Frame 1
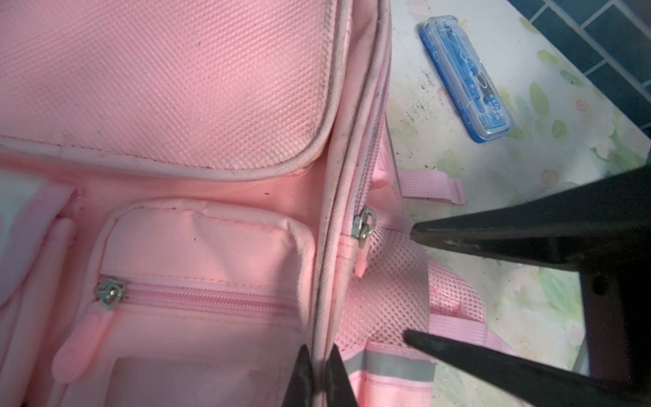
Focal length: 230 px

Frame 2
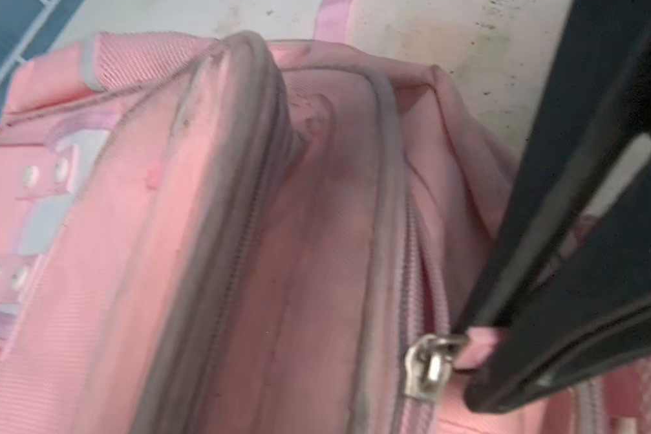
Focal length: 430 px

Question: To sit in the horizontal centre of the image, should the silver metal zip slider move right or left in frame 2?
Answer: Left

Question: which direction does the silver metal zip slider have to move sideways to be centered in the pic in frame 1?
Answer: Right

